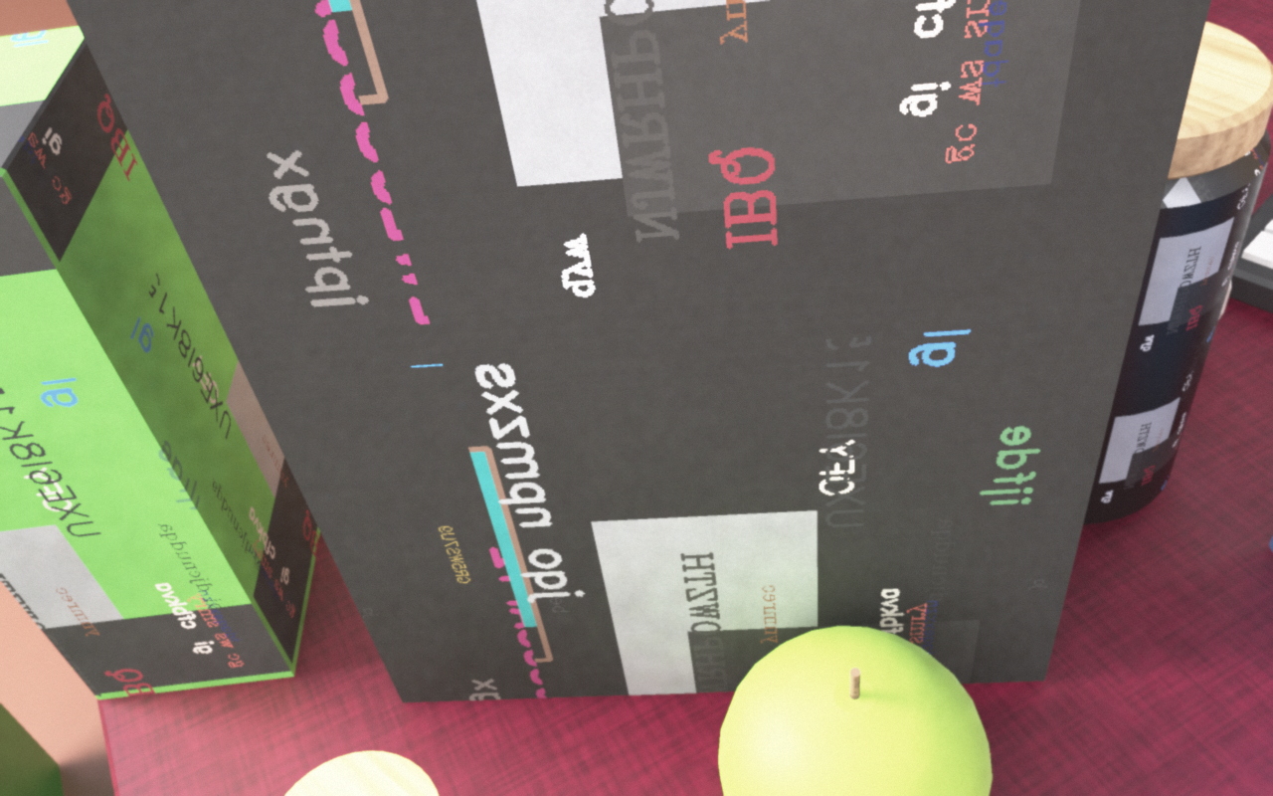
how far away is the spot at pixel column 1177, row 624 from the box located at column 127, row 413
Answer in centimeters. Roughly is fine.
30 cm
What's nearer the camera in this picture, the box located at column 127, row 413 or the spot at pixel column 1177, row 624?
The box located at column 127, row 413
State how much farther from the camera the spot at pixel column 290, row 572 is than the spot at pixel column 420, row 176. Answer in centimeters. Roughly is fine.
16 cm
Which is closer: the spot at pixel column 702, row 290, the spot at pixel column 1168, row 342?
The spot at pixel column 702, row 290
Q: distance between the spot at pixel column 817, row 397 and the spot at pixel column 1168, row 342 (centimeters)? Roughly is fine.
12 cm
